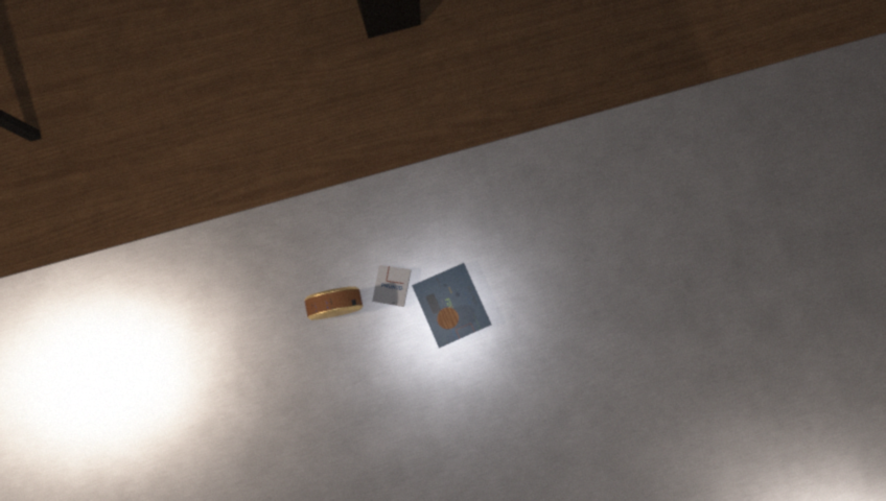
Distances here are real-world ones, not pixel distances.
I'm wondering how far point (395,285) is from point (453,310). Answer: approx. 10.7 centimetres
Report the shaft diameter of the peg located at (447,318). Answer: approx. 3.3 centimetres
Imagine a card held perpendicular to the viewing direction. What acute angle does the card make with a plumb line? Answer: approx. 81°
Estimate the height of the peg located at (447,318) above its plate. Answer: approx. 2.4 centimetres
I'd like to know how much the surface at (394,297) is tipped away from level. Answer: approx. 17°
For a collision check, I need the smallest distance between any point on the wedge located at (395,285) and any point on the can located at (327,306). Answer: approx. 2.6 centimetres
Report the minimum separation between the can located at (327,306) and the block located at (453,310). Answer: approx. 8.1 centimetres
